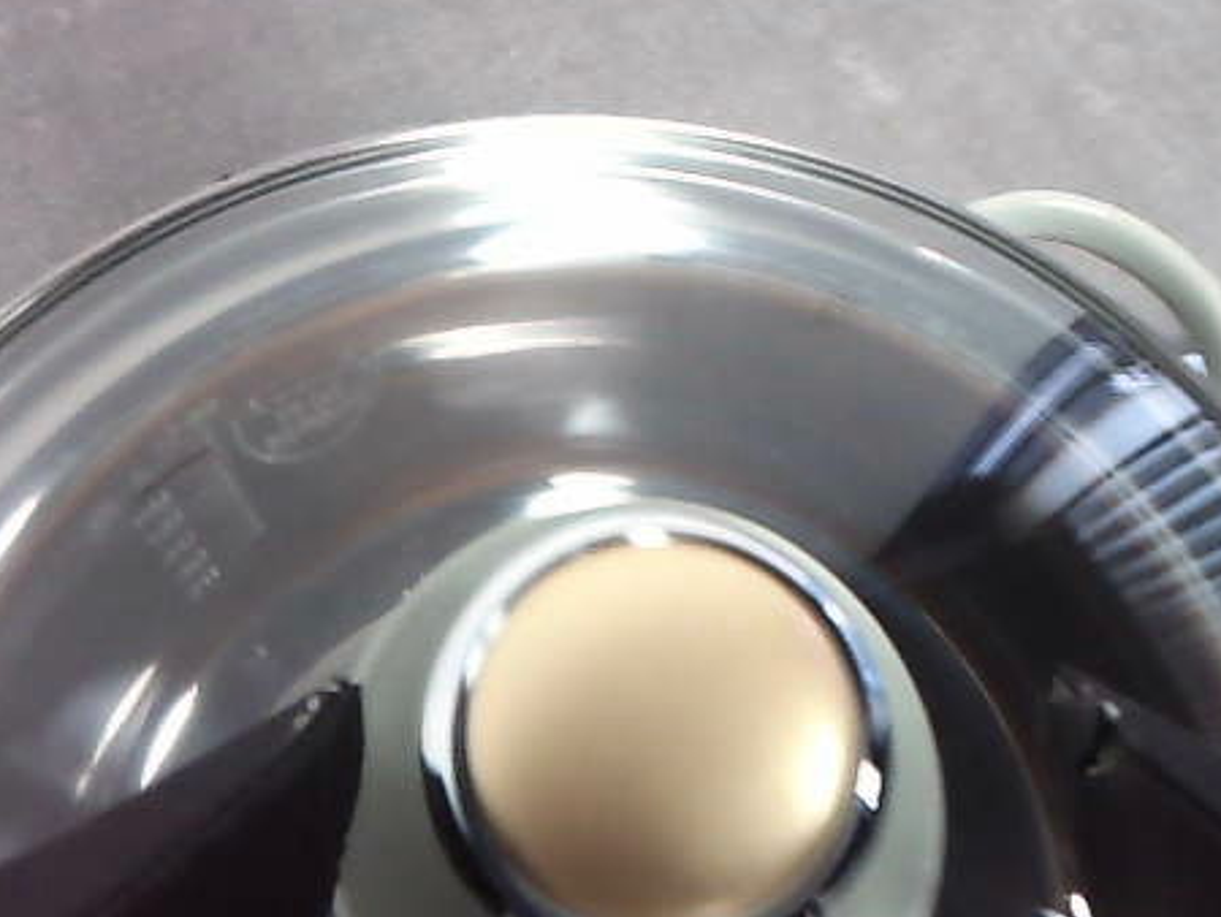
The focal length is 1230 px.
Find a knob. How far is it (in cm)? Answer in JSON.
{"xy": [644, 804], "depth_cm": 11.7}
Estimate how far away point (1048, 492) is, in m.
0.22
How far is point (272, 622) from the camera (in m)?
0.21
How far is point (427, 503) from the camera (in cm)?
22.4
